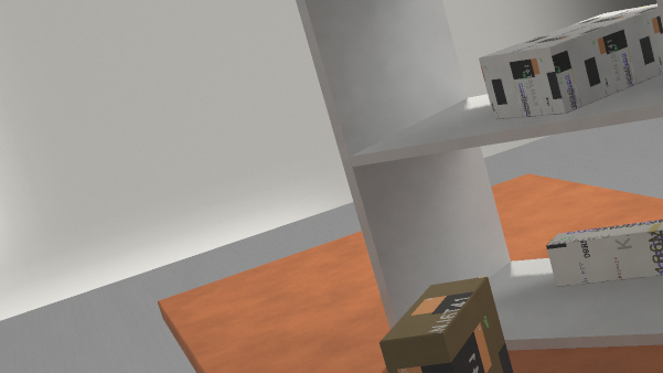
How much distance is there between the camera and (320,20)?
110.5 centimetres

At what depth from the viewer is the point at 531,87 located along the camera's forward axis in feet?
3.37

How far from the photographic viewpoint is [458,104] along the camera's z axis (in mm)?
1267

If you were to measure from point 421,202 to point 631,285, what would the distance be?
230 mm

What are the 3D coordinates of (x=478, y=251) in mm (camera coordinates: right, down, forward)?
(163, 72, 1278)

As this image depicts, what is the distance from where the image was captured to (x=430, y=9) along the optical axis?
49.56 inches

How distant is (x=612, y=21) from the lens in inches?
41.52

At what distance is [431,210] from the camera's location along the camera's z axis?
3.987ft

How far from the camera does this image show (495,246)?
1.31 m

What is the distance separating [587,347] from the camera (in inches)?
40.34

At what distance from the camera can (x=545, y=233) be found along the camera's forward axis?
1.45m

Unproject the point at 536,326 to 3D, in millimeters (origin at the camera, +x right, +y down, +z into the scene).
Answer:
(195, 133, 1087)

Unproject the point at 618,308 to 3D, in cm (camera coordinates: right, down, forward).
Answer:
(26.9, 11.4, 107.0)
